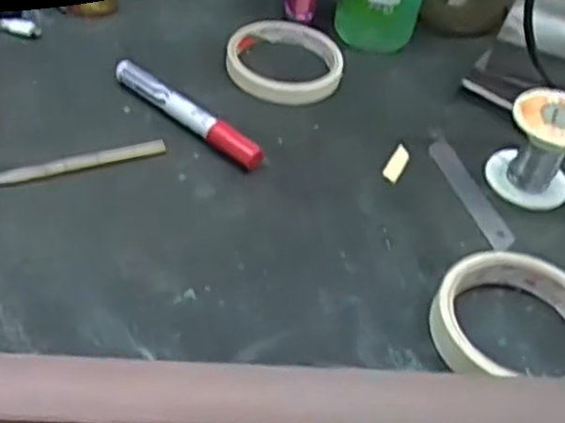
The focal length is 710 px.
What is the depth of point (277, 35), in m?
0.53
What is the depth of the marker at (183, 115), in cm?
48.8
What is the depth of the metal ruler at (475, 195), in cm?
46.9
